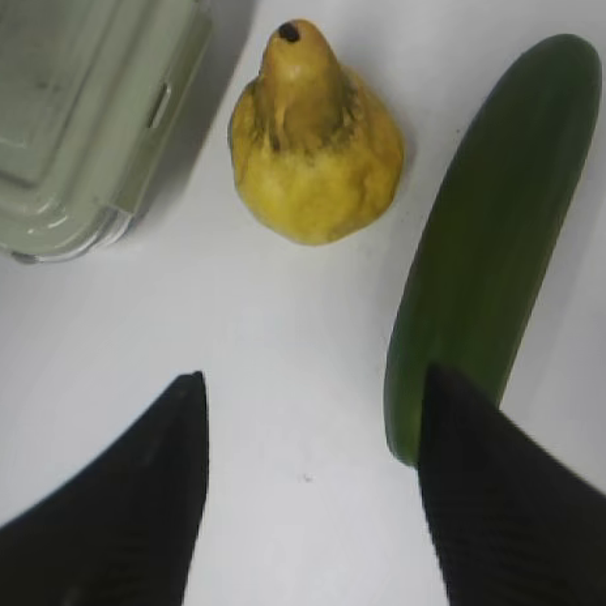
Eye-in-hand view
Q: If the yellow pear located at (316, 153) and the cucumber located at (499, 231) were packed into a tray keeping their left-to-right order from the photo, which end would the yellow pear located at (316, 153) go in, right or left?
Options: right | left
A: left
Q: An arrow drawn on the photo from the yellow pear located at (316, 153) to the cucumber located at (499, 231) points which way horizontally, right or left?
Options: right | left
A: right
